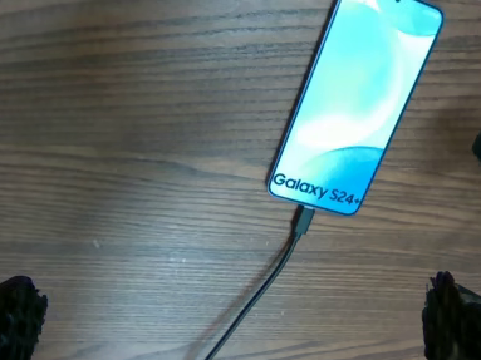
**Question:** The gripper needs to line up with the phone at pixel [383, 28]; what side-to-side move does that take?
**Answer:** It comes to 0.10 m to the right.

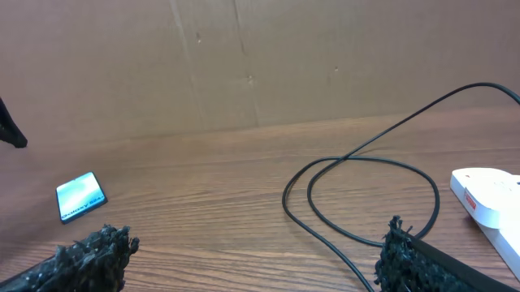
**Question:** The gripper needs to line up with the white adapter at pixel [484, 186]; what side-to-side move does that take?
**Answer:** It comes to 0.23 m to the right.

